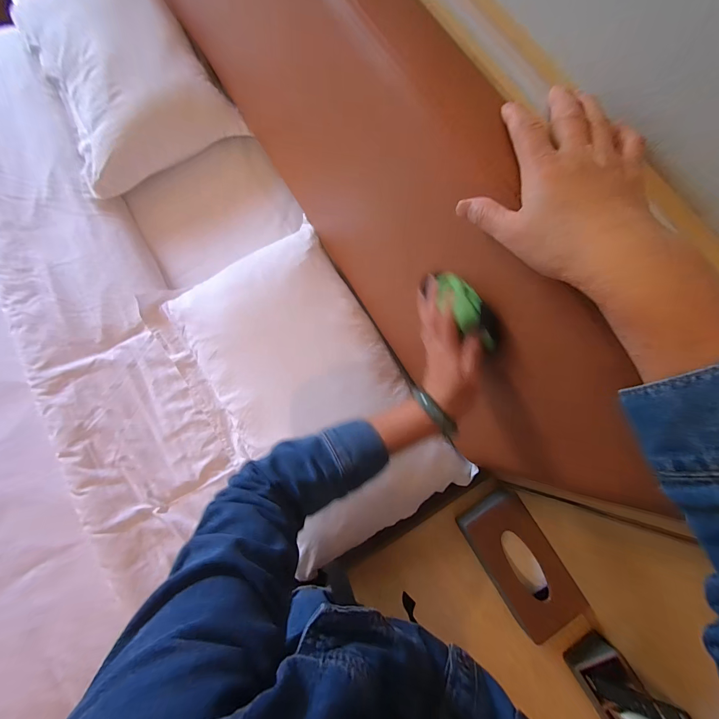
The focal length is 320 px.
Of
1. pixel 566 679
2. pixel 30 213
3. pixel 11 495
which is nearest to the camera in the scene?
pixel 566 679

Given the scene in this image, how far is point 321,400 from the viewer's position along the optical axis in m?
0.680

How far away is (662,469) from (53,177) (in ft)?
4.408

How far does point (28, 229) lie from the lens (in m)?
0.835

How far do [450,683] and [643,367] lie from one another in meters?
0.293

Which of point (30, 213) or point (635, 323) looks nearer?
point (635, 323)

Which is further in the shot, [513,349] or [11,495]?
[11,495]

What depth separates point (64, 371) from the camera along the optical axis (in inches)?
29.01

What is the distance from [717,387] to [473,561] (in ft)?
2.164

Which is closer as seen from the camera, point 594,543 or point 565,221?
point 565,221

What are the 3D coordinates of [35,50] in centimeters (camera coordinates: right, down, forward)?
(-102.4, -97.7, 102.3)

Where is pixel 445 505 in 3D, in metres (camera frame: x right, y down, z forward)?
(0.190, 0.323, 0.716)

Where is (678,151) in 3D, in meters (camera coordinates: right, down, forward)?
(0.231, -0.151, 0.235)

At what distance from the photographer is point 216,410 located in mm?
734

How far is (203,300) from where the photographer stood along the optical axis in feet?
2.385

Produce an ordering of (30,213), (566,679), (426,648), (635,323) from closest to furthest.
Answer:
(635,323)
(426,648)
(566,679)
(30,213)

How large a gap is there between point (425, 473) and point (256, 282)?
553mm

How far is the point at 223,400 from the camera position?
72.5 centimetres

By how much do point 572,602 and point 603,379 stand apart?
0.619 meters

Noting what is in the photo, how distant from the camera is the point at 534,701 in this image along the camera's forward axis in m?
0.620

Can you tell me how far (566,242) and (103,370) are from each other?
0.917 metres

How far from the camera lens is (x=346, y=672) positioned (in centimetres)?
18.3

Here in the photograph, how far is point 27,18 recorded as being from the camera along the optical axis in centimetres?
100.6
